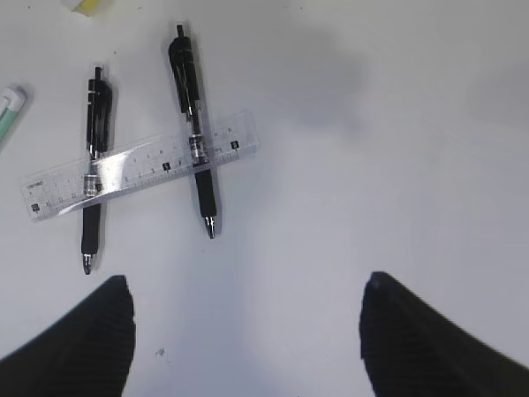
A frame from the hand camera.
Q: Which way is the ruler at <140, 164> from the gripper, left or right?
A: left
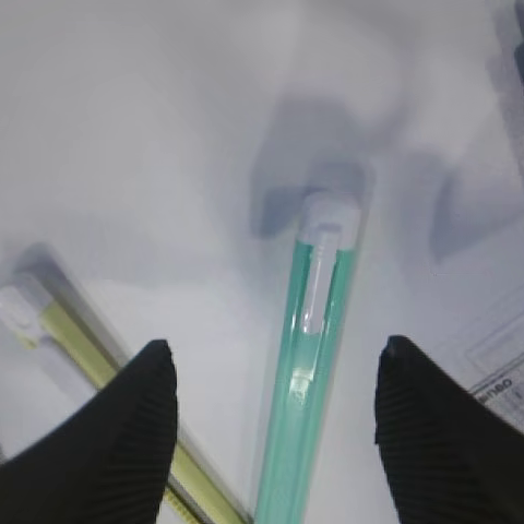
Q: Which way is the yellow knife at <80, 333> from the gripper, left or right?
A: left
